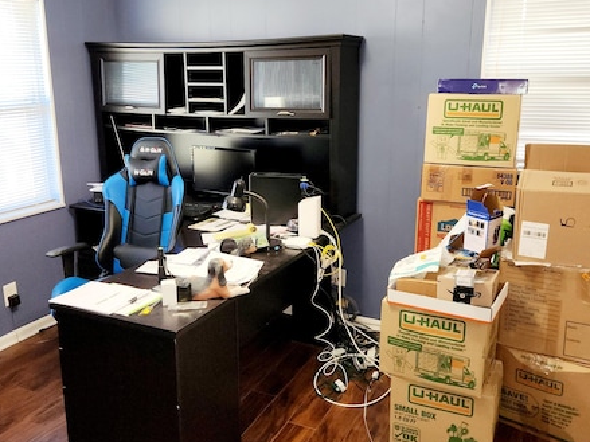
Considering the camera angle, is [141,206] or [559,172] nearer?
[559,172]

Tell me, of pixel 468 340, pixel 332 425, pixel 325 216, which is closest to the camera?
pixel 468 340

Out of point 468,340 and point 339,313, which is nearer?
point 468,340

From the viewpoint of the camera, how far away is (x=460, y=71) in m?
3.18

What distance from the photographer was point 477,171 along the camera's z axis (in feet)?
8.96

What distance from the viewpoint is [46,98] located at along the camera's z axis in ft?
12.1

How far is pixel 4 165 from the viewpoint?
11.5 feet

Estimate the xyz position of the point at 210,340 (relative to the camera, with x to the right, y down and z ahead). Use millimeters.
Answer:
(-331, 466, 2179)

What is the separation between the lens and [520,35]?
3040 mm

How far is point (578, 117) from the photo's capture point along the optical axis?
301cm

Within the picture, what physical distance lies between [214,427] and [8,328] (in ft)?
6.55

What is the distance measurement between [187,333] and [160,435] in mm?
416

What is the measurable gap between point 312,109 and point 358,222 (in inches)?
32.1

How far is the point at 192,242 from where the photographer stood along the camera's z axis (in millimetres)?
3211

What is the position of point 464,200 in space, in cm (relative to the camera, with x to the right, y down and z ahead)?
(85, -10, 280)

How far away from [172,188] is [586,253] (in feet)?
7.10

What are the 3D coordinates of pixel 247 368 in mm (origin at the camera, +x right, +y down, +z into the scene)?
(-275, 859, 3257)

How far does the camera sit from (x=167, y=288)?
2.13 meters

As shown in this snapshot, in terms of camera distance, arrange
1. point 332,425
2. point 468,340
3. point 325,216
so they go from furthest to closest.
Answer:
point 325,216
point 332,425
point 468,340

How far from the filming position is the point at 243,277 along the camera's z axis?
242 centimetres

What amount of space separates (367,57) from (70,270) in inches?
84.7

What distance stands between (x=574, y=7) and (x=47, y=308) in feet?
12.2
